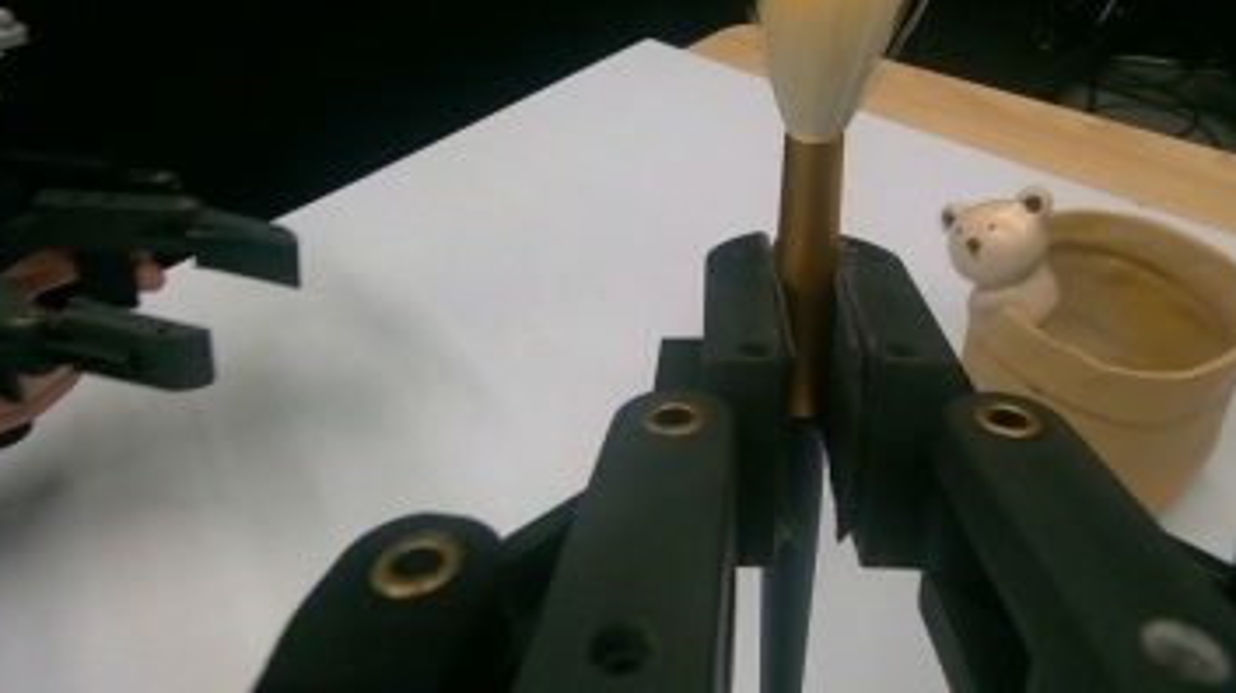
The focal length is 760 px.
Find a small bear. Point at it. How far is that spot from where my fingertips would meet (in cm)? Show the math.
Where the fingertips would meet: pixel (790, 317), depth ≈ 11.2 cm
Small bear: pixel (996, 229), depth ≈ 21.0 cm
Ahead = object depth - fingertip depth = 21.0 - 11.2 = 9.8 cm
Right of the fingertips ≈ 6.5 cm
Down from the fingertips ≈ -1.9 cm
Distance = √(ahead² + right² + down²) = √(9.8² + 6.5² + (-1.9)²) = 11.9 cm
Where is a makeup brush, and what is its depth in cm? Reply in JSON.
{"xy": [831, 12], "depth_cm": 8.6}
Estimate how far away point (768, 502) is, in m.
0.081
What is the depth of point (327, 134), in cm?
104.3
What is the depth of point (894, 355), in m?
0.079
